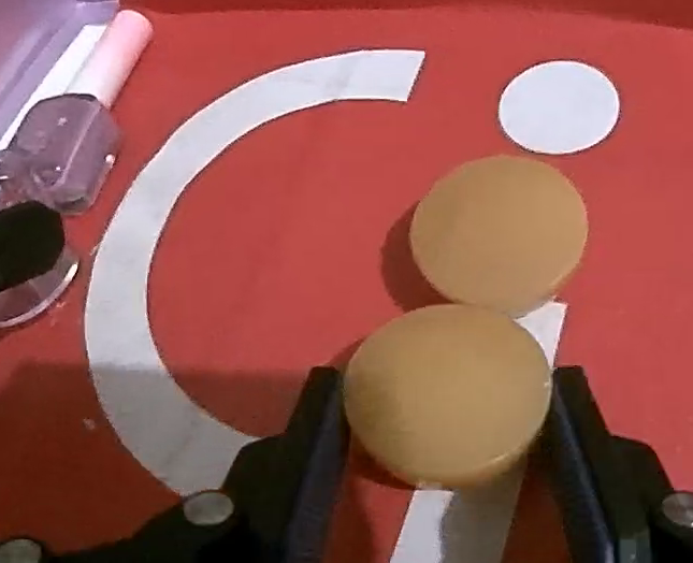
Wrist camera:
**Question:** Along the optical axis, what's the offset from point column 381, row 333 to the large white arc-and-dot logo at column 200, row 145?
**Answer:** Roughly 6.8cm

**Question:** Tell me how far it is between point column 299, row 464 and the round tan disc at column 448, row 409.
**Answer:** Roughly 3.3cm

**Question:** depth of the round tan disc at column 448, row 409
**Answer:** Roughly 11.4cm

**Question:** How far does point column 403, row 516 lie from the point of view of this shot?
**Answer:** Roughly 12.8cm

